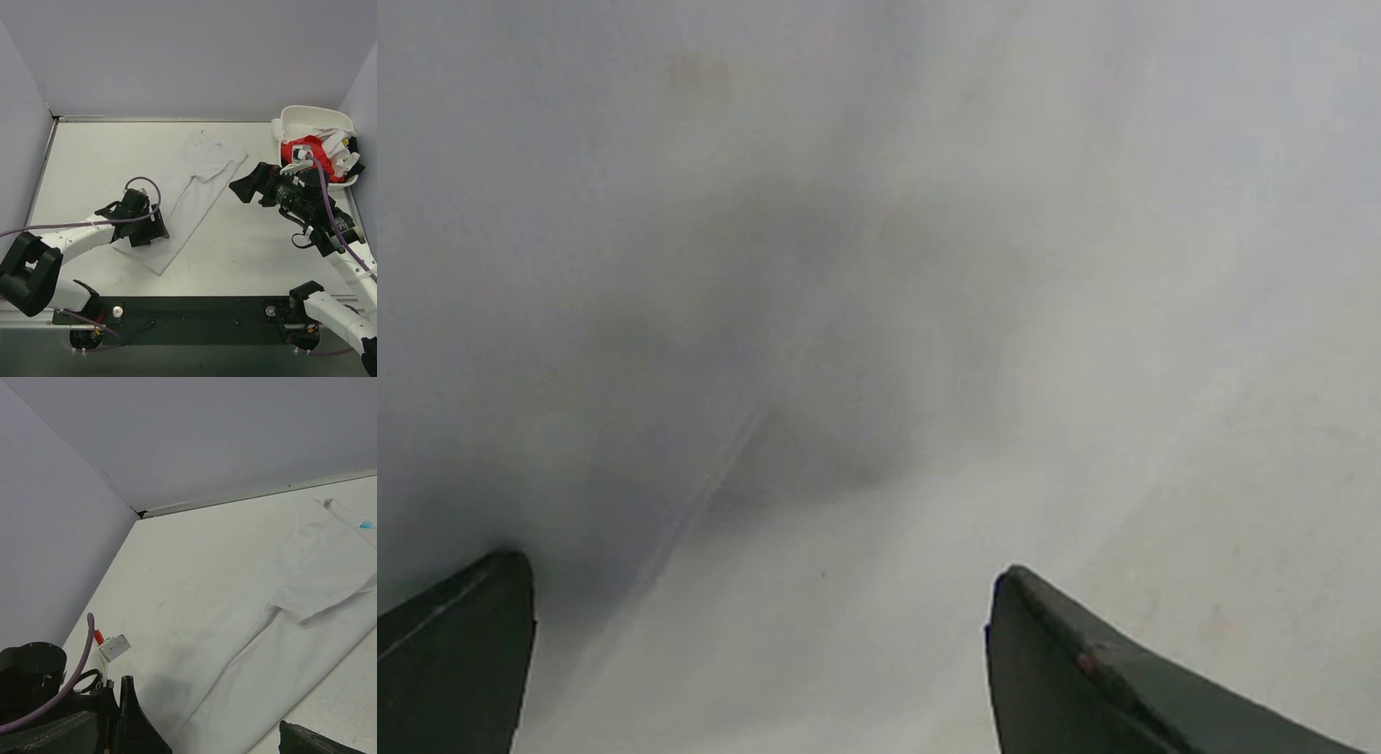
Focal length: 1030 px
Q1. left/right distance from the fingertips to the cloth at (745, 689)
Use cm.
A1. left: 0.3 cm

